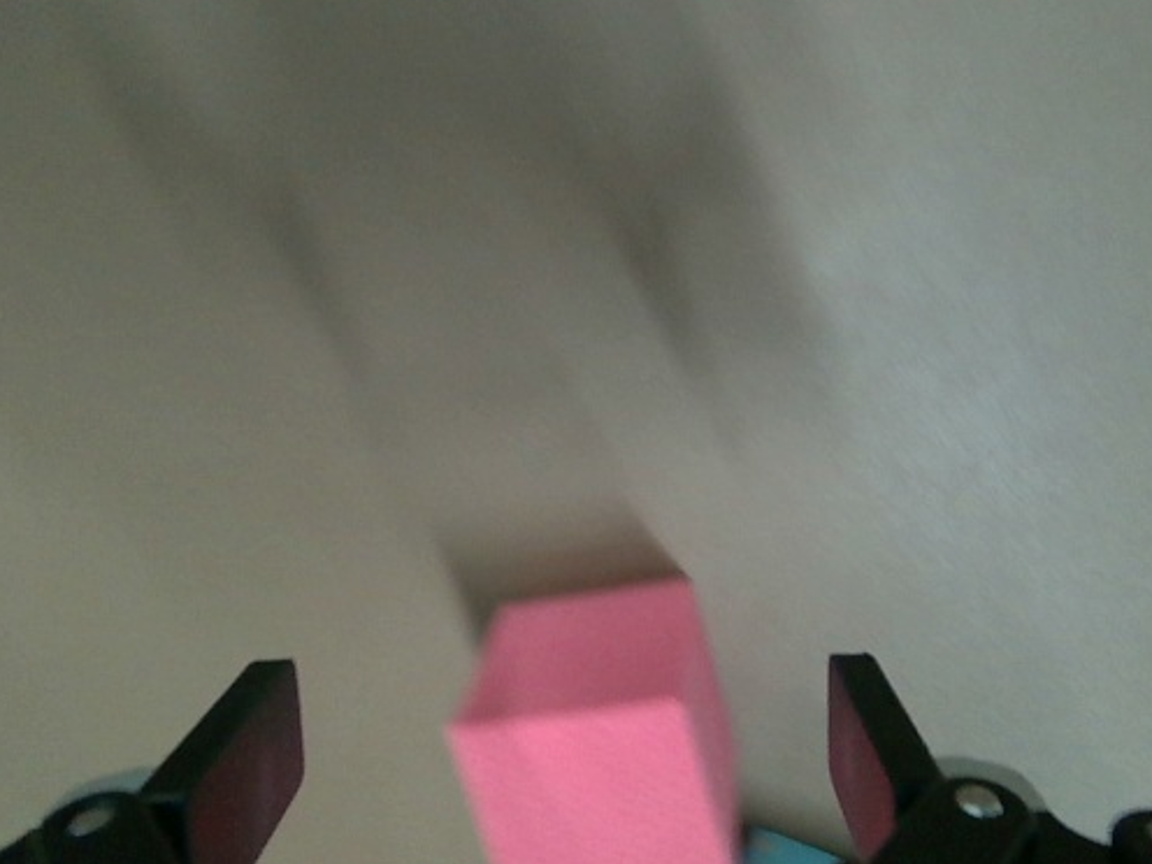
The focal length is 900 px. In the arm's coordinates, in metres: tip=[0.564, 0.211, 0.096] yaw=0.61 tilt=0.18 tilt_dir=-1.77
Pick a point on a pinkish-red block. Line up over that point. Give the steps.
Pinkish-red block: pixel (591, 742)
Going straight down, the gripper lands at: (628, 468)
Error right in the image ≈ -0.003 m
Error up in the image ≈ -0.047 m
Image right, in the arm's axes = (cos(yaw), sin(yaw)) = (cos(0.61), sin(0.61)) = (0.820, 0.573)
Image up, in the arm's axes = (-sin(yaw), cos(yaw)) = (-0.573, 0.820)
Move = error right · image right + error up · image up = -0.003 · (0.820, 0.573) + (-0.047) · (-0.573, 0.820) = (0.024, -0.040) m
New position = tip + move = (0.564, 0.211) + (0.024, -0.040) = (0.588, 0.171) m
Distance to move = √(0.024² + (-0.040)²) = 0.047 m
Already lined up (within 0.02 m)? 0.047 ≥ 0.02, so no
